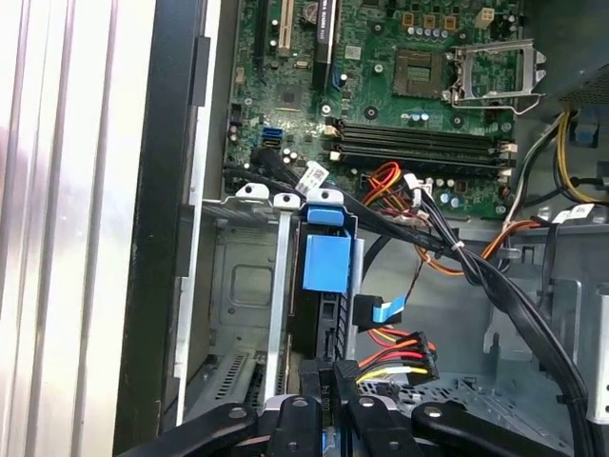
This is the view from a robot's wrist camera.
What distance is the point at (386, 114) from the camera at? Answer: 32.4 cm.
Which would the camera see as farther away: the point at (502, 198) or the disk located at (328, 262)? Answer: The point at (502, 198).
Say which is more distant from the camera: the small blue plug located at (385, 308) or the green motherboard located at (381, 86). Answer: The green motherboard.
